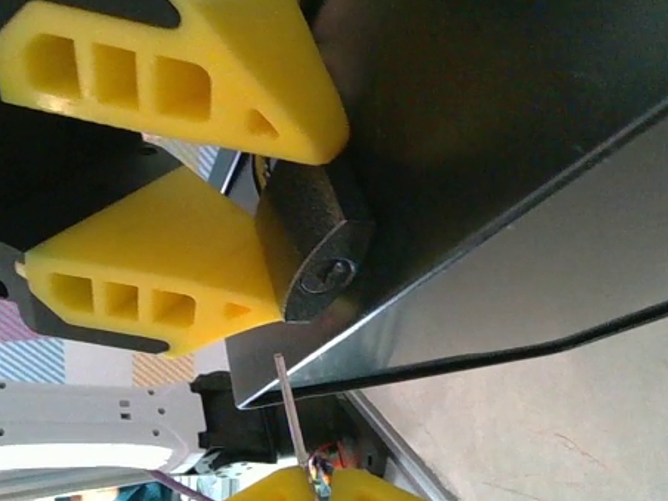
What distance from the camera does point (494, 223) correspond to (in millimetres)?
87

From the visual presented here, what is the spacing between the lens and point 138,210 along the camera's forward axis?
0.149m

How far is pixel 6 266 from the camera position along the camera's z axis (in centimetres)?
13.5

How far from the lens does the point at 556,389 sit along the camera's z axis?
0.305 m

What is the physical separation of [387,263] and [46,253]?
0.077m

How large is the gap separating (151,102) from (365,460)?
1.428 ft

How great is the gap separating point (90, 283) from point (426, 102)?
0.088 meters

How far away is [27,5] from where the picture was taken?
99mm

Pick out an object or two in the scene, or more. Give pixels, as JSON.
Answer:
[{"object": "key", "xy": [294, 423]}]

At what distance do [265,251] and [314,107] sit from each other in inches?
1.48

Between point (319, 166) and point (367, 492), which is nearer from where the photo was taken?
point (367, 492)

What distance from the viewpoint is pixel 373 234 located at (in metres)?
0.117

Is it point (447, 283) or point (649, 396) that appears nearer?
point (447, 283)

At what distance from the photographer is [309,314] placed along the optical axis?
0.129 metres

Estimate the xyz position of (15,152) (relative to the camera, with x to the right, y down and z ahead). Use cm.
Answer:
(-7.7, -2.4, 13.8)

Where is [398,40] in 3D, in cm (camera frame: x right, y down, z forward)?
(1.1, -3.7, 10.6)

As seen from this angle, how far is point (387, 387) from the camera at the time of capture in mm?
469

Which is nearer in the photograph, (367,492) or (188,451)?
(367,492)
